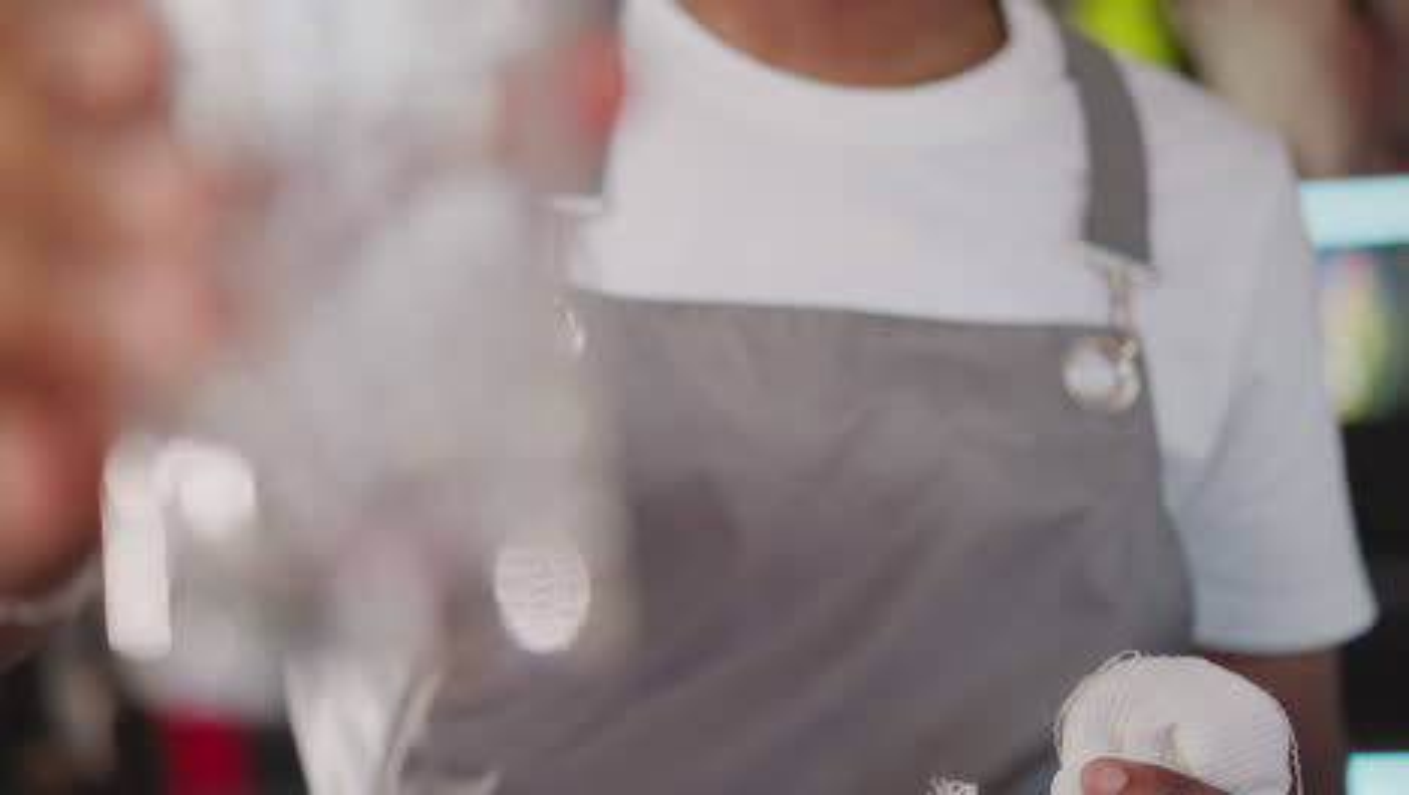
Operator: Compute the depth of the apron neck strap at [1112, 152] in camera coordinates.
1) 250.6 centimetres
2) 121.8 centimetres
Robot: 2
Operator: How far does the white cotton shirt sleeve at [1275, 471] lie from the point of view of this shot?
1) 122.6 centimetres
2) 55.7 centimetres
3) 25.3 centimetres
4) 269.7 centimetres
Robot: 1
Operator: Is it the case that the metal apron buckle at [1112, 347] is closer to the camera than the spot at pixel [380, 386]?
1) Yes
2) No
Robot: 2
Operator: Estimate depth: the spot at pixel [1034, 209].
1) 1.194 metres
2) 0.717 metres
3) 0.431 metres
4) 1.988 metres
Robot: 1
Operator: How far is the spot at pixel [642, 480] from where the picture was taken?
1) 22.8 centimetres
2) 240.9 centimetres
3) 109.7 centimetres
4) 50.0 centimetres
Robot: 3
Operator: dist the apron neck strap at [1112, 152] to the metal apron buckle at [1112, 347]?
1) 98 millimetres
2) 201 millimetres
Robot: 1
